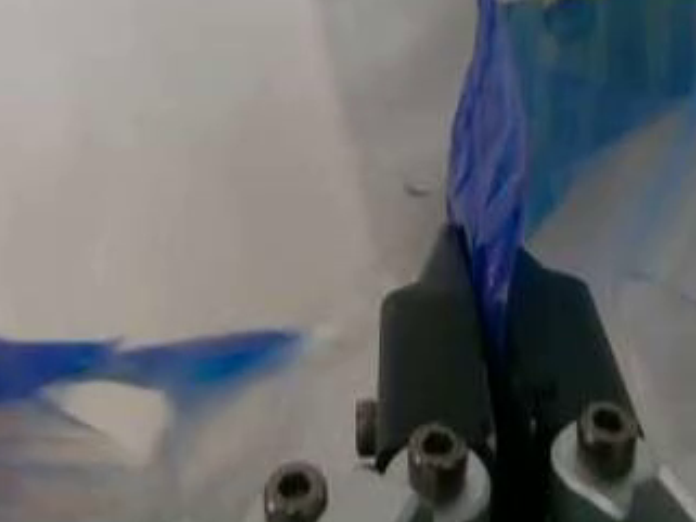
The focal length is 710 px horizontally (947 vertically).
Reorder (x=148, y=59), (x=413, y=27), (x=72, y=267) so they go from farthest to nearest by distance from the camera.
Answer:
(x=72, y=267) > (x=148, y=59) > (x=413, y=27)

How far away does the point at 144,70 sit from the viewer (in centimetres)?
57.4

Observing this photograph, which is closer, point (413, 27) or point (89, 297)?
point (413, 27)

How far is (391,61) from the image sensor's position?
39.0 centimetres

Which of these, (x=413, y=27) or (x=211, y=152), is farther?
(x=211, y=152)

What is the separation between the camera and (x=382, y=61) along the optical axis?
390mm

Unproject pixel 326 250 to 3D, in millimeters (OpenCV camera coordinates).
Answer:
(-17, -6, 561)

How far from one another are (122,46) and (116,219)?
0.440 ft

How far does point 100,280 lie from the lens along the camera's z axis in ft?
2.30

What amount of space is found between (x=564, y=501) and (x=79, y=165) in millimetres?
634

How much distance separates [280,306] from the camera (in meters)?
0.61

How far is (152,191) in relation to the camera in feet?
2.04

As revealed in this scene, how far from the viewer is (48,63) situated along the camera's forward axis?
2.029ft

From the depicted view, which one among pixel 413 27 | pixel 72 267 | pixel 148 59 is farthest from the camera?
pixel 72 267

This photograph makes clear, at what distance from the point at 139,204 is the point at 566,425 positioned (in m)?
0.59

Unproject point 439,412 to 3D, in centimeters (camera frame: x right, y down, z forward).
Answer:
(1.2, 1.5, 9.4)

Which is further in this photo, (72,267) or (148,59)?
(72,267)

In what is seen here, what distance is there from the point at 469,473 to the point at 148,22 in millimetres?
521

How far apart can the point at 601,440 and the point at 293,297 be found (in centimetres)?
51.9

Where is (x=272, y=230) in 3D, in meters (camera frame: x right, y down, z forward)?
(-0.061, -0.019, 0.580)

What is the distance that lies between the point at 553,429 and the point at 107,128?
0.58m

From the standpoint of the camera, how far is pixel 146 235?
0.65 m

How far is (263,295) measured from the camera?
2.008 ft
